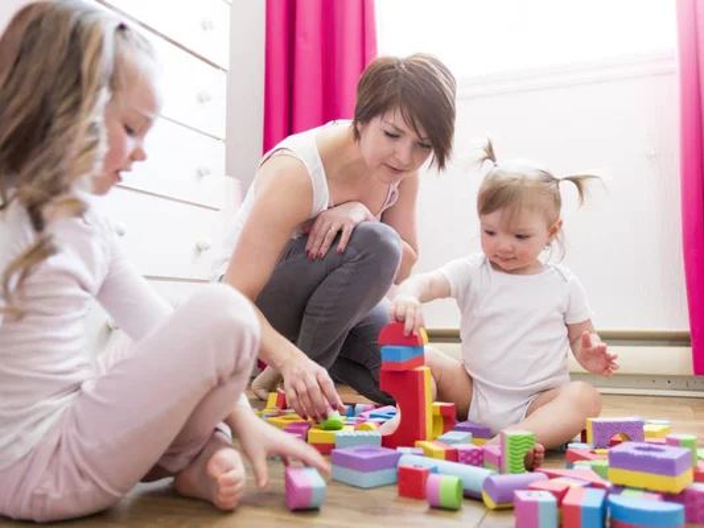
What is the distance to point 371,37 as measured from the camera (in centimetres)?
238

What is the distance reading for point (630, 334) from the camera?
2089 millimetres

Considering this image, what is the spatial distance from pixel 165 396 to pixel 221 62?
4.03ft

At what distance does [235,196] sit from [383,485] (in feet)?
5.20

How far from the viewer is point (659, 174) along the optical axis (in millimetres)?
2099

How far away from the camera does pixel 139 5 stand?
4.74 ft

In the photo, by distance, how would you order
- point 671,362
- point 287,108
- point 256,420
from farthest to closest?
point 287,108
point 671,362
point 256,420

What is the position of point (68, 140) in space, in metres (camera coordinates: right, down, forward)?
(-0.29, -0.13, 0.72)

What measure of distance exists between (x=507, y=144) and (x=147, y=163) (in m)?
1.27

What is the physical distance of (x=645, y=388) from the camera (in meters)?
2.10

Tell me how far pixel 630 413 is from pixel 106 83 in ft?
4.58

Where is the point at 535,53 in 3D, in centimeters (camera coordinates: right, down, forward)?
(63, -72, 239)

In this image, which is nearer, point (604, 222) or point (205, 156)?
point (205, 156)

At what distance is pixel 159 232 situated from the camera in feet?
4.99

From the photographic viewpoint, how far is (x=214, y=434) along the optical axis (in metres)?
0.88

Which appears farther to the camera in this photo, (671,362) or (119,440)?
(671,362)

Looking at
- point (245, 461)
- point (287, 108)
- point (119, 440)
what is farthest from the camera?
point (287, 108)

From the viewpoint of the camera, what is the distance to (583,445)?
3.61ft

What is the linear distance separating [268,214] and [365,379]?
0.57 metres

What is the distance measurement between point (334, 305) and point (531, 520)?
2.77 ft

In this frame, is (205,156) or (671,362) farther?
(671,362)

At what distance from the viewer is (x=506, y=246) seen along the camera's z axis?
1339 millimetres

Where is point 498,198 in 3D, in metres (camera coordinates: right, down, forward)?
(0.28, -0.12, 1.33)
